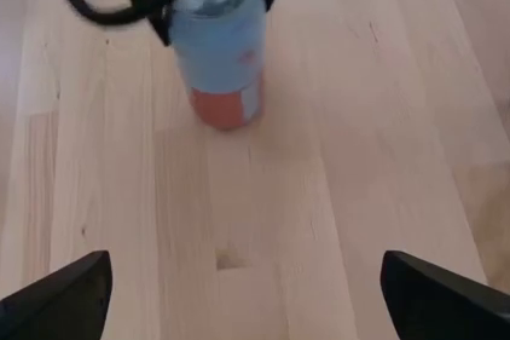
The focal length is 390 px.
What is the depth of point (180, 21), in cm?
24.1
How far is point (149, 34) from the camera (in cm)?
39.3
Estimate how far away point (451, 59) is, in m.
0.329
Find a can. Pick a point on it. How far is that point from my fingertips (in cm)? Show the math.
Where the fingertips would meet: at (251, 275), depth: about 10.9 cm
Can: at (219, 16), depth: about 23.4 cm
Ahead = object depth - fingertip depth = 23.4 - 10.9 = 12.5 cm
Right of the fingertips: about -0.7 cm
Down from the fingertips: about -13.3 cm
Total distance = sqrt(ahead^2 + right^2 + down^2) = sqrt(12.5^2 + (-0.7)^2 + (-13.3)^2) = 18.3 cm
